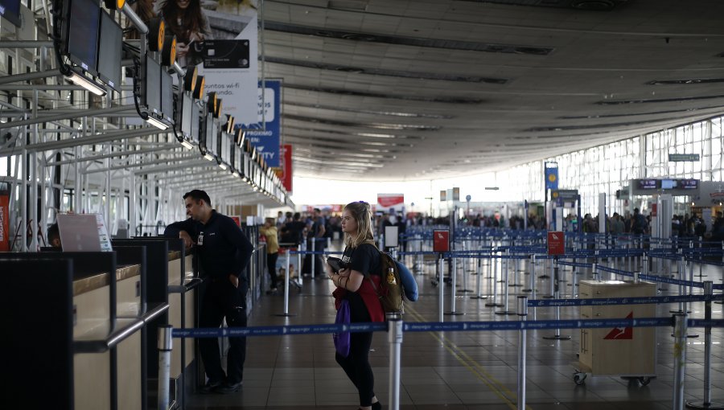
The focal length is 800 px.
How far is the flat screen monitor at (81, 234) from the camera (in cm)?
453.9
